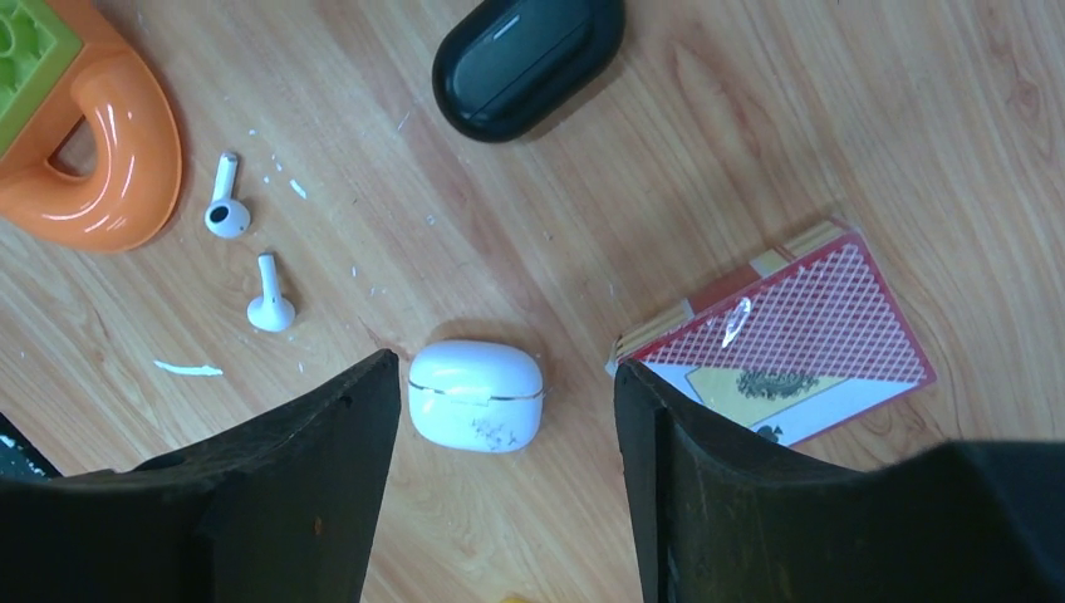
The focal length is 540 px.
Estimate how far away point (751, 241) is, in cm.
19.6
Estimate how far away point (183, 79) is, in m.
0.20
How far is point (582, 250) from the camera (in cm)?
20.5
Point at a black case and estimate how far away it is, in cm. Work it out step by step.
Location: (523, 53)
Edge pixels: (433, 70), (600, 70)
Size in pixels = 600 − 433 = 167 px
Physical size ≈ 5.3 cm
Distance = focal length × physical size ÷ size in pixels = 540 × 5.3 ÷ 167 = 17.1 cm
